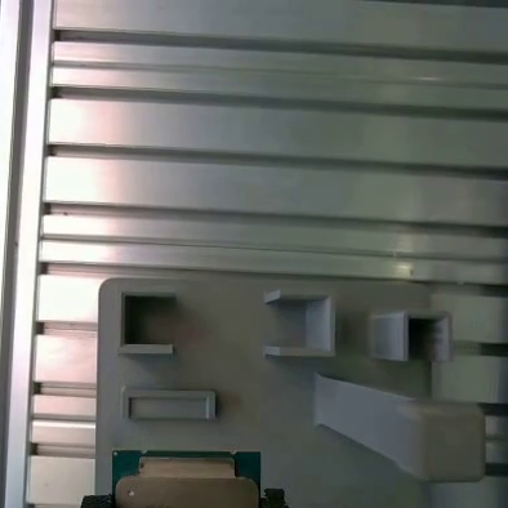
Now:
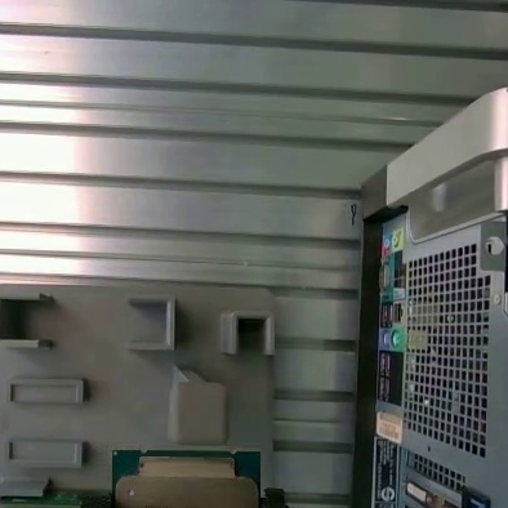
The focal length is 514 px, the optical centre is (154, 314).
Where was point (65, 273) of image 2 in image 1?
[186, 266]
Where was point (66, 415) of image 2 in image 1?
[191, 433]
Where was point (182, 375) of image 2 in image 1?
[355, 388]
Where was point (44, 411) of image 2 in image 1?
[166, 429]
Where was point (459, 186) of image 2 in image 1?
out of view
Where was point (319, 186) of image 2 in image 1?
[478, 165]
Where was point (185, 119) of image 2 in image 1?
[323, 87]
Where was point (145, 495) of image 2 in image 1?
moved
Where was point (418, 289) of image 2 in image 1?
out of view
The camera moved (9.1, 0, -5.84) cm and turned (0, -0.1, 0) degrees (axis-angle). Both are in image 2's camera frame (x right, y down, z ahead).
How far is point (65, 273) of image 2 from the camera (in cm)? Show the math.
Match in image 1: (186, 266)
Lens distortion: small
Corrected for the turn = (186, 266) rotated by (0, 0.1, 0) degrees = (187, 266)
Shift in x = 187 - 65 = 122 px
Pixels from centre = 187 - 154 = 33 px
Depth = (focal length * move right - pixels from centre * move ahead) / shift = (514 * 9.1 - 33 * (-5.84)) / 122 = (4677.4 - (-192.72)) / 122 = 4870.12 / 122 = 39.9 cm
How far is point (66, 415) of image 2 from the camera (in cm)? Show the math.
Match in image 1: (191, 433)
Lens distortion: small
Corrected for the turn = (191, 433) rotated by (0, 0.1, 0) degrees = (192, 433)
Shift in x = 192 - 66 = 126 px
Pixels from centre = 192 - 154 = 38 px
Depth = (focal length * move right - pixels from centre * move ahead) / shift = (514 * 9.1 - 38 * (-5.84)) / 126 = (4677.4 - (-221.92)) / 126 = 4899.32 / 126 = 38.9 cm
